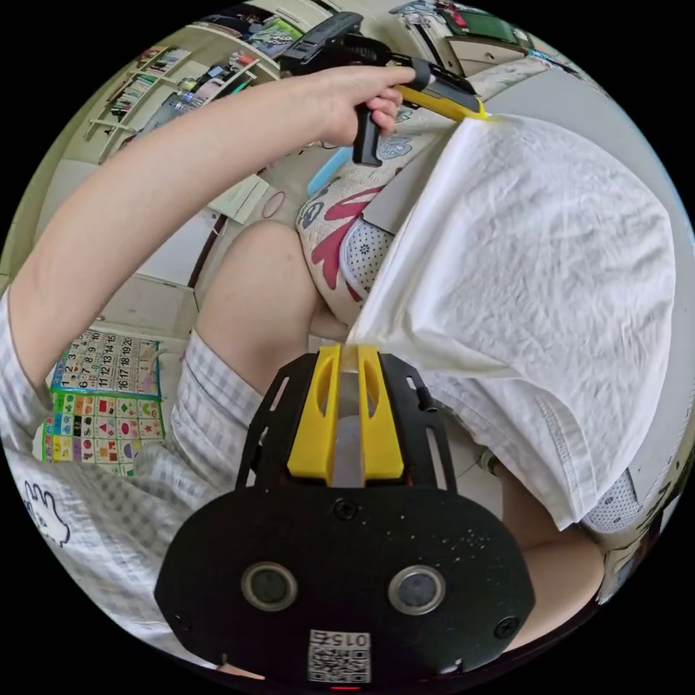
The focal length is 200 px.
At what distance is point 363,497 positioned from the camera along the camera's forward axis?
47mm

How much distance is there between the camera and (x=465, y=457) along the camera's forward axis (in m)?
0.606

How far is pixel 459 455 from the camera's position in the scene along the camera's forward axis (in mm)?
618

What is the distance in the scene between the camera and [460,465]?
615 mm
